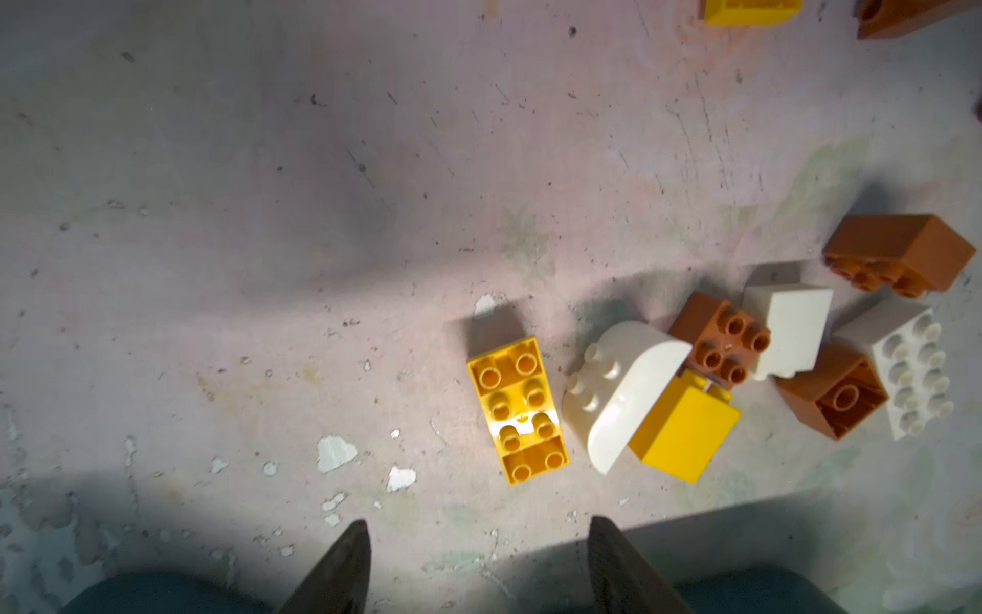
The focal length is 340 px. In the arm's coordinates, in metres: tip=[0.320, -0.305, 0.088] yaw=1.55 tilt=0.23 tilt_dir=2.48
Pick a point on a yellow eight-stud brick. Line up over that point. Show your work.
Yellow eight-stud brick: at (518, 412)
Where the gripper would land: (452, 397)
Offset right in the picture ≈ 0.028 m
Offset up in the picture ≈ 0.002 m
Picture right, in the arm's axes = (cos(yaw), sin(yaw)) = (cos(1.55), sin(1.55)) = (0.021, 1.000)
Picture up, in the arm's axes = (-sin(yaw), cos(yaw)) = (-1.000, 0.021)
Move = offset right × picture right + offset up × picture up = 0.028 × (0.021, 1.000) + 0.002 × (-1.000, 0.021) = (-0.001, 0.028) m
Target = tip + move = (0.320, -0.305) + (-0.001, 0.028) = (0.319, -0.277) m
Distance to move = √((-0.001)² + 0.028²) = 0.028 m
Already lined up (within 0.02 m)? 0.028 ≥ 0.02, so no
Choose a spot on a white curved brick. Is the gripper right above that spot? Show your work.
White curved brick: at (622, 393)
Where the gripper would land: (452, 397)
Offset right in the picture ≈ 0.069 m
Offset up in the picture ≈ 0.012 m
Picture right, in the arm's axes = (cos(yaw), sin(yaw)) = (cos(1.55), sin(1.55)) = (0.021, 1.000)
Picture up, in the arm's axes = (-sin(yaw), cos(yaw)) = (-1.000, 0.021)
Move = offset right × picture right + offset up × picture up = 0.069 × (0.021, 1.000) + 0.012 × (-1.000, 0.021) = (-0.011, 0.069) m
Target = tip + move = (0.320, -0.305) + (-0.011, 0.069) = (0.309, -0.236) m
Distance to move = √((-0.011)² + 0.069²) = 0.070 m
Lined up (within 0.02 m)? 0.070 ≥ 0.02, so no
